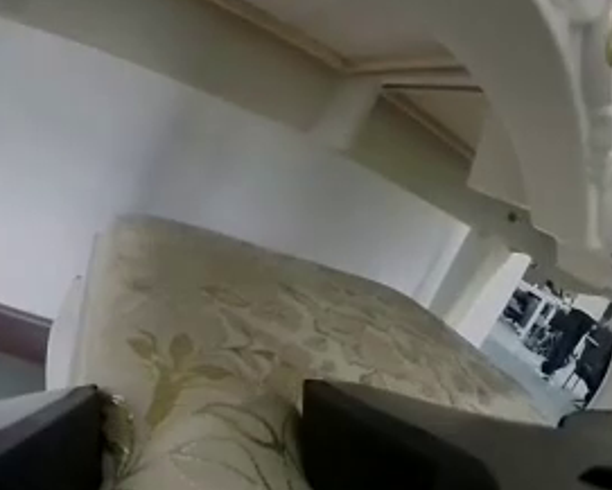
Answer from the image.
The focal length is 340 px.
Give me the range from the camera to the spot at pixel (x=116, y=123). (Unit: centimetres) 40 cm
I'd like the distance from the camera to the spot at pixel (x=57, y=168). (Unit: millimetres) 391 mm
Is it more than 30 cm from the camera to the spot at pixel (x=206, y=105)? Yes
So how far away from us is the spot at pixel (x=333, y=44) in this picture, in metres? 0.32 m
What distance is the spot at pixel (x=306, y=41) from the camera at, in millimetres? 327 mm
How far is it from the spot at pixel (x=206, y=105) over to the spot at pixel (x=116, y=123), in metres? 0.13 m
